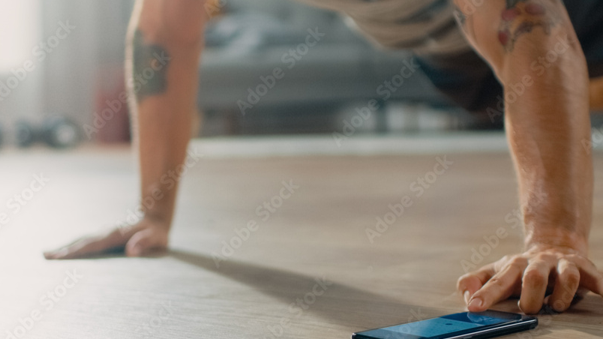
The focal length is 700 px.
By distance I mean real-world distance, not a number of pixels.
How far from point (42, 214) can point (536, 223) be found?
4.12ft

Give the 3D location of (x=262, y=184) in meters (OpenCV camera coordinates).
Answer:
(-0.13, 0.05, 2.24)

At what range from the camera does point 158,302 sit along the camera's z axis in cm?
75

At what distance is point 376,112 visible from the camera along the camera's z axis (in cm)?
440

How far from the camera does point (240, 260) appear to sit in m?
1.01

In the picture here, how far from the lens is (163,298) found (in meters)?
0.77

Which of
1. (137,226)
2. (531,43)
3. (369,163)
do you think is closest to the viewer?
(531,43)

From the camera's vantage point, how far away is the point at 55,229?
1406 mm

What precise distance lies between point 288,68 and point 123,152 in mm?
1105

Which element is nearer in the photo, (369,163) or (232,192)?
(232,192)

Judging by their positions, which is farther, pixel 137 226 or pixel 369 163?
pixel 369 163

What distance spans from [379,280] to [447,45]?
0.69m

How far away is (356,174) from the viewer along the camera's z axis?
254 centimetres

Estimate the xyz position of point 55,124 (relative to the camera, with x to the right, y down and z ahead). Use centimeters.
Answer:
(-164, -30, 475)

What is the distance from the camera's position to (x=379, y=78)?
13.9 ft

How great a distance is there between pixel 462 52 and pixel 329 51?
291cm

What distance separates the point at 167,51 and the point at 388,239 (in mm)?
473

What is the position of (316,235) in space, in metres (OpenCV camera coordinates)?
(0.03, 0.12, 1.24)

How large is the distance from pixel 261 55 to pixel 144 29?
3.22 m

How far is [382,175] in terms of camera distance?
245cm

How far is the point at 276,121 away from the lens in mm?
4588

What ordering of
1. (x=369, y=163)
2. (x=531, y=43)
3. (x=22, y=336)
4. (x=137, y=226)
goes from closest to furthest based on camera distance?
(x=22, y=336), (x=531, y=43), (x=137, y=226), (x=369, y=163)

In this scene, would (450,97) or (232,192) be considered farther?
(232,192)
